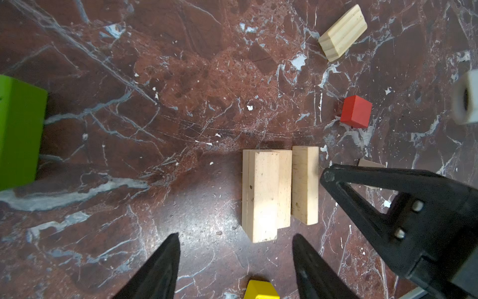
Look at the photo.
Someone facing the camera is told to glance toward the pale grooved block seen at x=342, y=32. With 12 o'clock straight ahead, should they glance nearer 9 o'clock or 3 o'clock?
9 o'clock.

If the pale grooved block seen at x=342, y=32 were pushed to the left in the image, would it end up nearer the photo's centre?
Yes.

